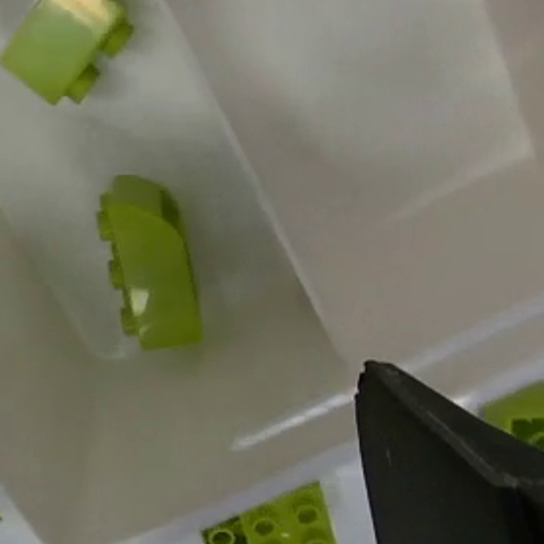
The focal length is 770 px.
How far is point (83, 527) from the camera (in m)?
0.198
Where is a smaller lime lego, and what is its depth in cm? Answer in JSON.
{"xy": [77, 20], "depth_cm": 20.2}
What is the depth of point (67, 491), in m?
0.205
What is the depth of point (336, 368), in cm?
20.5
